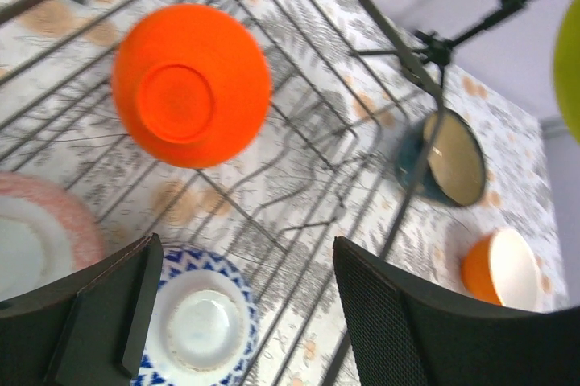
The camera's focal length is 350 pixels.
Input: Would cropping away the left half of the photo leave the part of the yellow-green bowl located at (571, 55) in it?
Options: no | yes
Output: yes
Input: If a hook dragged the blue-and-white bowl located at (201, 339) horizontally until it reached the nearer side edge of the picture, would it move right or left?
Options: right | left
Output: left
